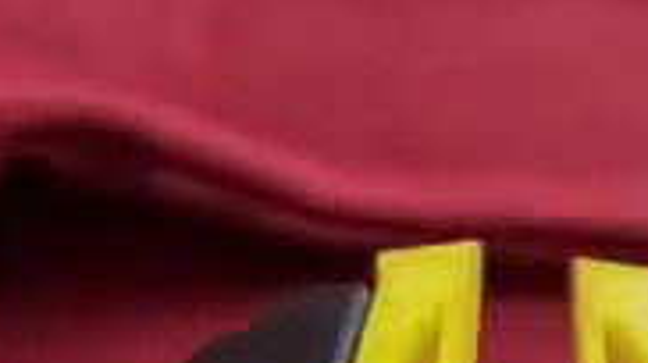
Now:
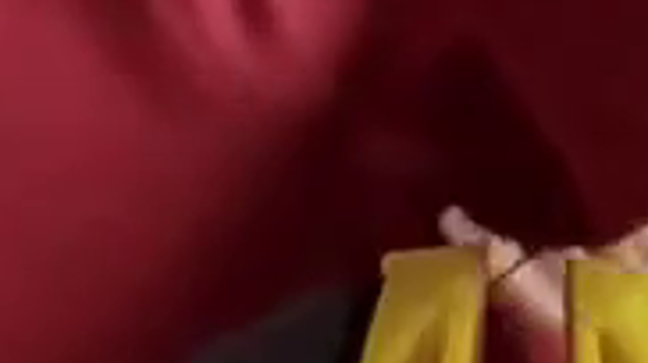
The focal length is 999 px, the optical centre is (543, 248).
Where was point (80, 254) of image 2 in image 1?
out of view
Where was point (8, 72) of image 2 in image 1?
out of view
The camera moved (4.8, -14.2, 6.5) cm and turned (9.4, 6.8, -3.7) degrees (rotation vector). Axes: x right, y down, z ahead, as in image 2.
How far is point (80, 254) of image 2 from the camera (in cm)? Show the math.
Match in image 1: out of view, so can't triangulate
Estimated depth ~ 32.4 cm
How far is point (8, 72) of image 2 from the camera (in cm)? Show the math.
Match in image 1: out of view, so can't triangulate
Estimated depth ~ 34.6 cm
